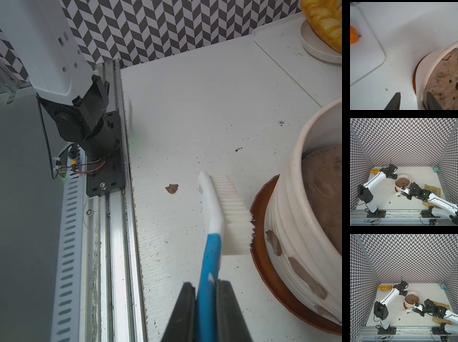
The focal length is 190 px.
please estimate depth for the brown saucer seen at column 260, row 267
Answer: Depth: 244 millimetres.
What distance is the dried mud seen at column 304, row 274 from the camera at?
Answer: The depth is 145 millimetres.
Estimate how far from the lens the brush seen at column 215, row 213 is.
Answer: I'd say 112 millimetres.
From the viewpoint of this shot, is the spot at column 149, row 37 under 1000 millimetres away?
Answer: yep
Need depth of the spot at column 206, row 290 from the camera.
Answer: About 75 millimetres from the camera.
